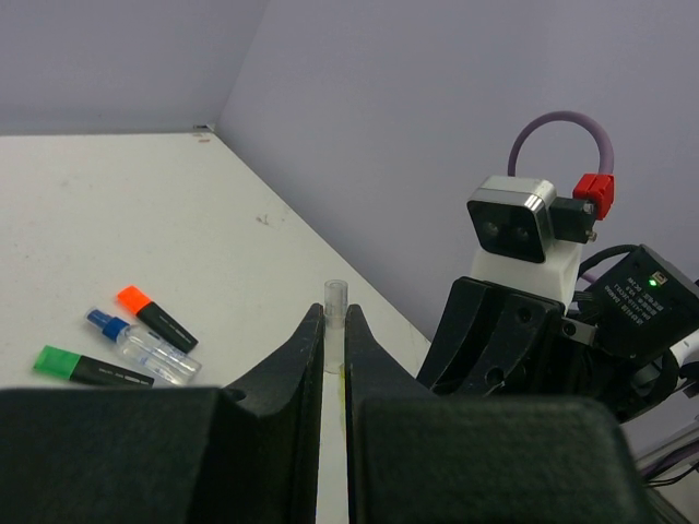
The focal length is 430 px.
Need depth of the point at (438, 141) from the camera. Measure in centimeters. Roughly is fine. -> ~73cm
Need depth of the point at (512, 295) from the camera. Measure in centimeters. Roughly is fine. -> ~21cm
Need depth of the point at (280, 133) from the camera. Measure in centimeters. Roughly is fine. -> ~88cm
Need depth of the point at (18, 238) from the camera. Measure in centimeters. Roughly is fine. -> ~48cm
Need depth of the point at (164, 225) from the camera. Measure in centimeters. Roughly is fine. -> ~62cm
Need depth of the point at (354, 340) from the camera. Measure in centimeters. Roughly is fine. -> ~11cm
